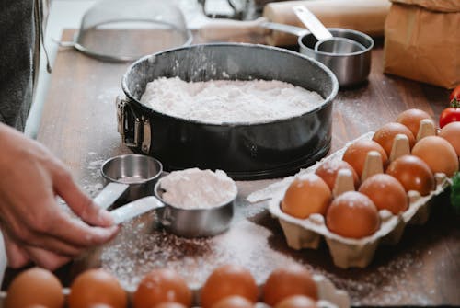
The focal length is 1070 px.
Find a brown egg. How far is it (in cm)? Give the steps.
Position in the image: (352, 215)
Edge pixels: (327, 212), (379, 219)
Size in the image = √((379 − 327)² + (219 − 212)²) = 52 px
Physical size ≈ 4.5 cm
Distance from the camera = focal length × physical size ÷ size in the image = 1070 × 4.5 ÷ 52 = 92.6 cm
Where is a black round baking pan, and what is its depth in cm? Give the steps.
Position in the image: (229, 137)
Edge pixels: (119, 108), (330, 117)
Size in the image = √((330 − 119)² + (117 − 108)²) = 211 px
Physical size ≈ 21.7 cm
Distance from the camera = focal length × physical size ÷ size in the image = 1070 × 21.7 ÷ 211 = 110.0 cm
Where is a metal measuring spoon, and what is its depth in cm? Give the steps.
Position in the image: (326, 35)
Edge pixels: (293, 8), (352, 52)
Size in the image = √((352 − 293)² + (52 − 8)²) = 74 px
Physical size ≈ 9.7 cm
Distance from the camera = focal length × physical size ÷ size in the image = 1070 × 9.7 ÷ 74 = 140.3 cm
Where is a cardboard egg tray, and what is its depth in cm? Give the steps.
Position in the image: (339, 243)
Edge pixels: (250, 200), (427, 219)
Size in the image = √((427 − 250)² + (219 − 200)²) = 178 px
Physical size ≈ 15.7 cm
Distance from the camera = focal length × physical size ÷ size in the image = 1070 × 15.7 ÷ 178 = 94.4 cm
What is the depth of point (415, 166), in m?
0.985
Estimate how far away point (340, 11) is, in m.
1.480
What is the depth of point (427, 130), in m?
1.062
